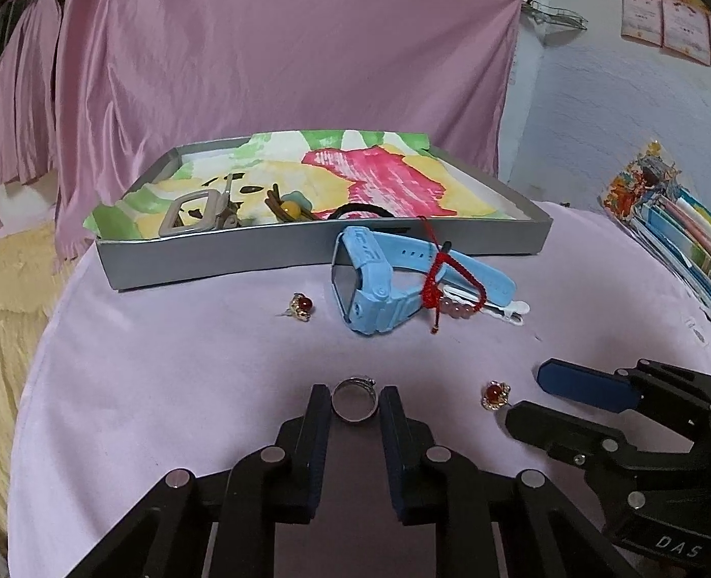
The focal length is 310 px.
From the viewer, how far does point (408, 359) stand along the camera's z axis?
0.148 meters

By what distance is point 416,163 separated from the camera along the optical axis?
1.244ft

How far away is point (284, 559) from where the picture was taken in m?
0.073

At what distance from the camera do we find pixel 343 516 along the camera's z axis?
8.8cm

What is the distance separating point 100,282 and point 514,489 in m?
0.245

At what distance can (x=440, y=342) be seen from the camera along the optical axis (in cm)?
16.0

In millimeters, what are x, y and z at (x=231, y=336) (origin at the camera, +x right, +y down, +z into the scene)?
(-61, 23, 145)

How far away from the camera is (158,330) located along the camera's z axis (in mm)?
141

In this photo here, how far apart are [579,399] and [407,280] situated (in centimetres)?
12.6

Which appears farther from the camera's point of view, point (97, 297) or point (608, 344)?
point (608, 344)

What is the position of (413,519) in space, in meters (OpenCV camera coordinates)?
(0.014, 0.056, 0.061)

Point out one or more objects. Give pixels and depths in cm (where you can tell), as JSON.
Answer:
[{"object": "grey tray", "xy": [308, 257], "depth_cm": 18.6}, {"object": "red cord bracelet", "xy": [443, 287]}, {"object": "blue watch", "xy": [385, 287], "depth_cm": 13.7}, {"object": "silver ring", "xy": [355, 402]}, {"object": "buckle", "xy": [191, 216], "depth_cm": 23.1}, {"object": "white clip", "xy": [507, 313], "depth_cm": 17.8}]

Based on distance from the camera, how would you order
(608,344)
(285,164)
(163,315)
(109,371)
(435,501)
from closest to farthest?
(435,501) < (109,371) < (163,315) < (608,344) < (285,164)

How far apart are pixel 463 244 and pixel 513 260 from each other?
0.062m

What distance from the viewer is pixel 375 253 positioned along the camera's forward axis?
0.144 m

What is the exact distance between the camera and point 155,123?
66.4 centimetres

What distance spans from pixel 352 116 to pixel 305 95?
0.547 feet

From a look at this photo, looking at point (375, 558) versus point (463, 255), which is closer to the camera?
point (375, 558)
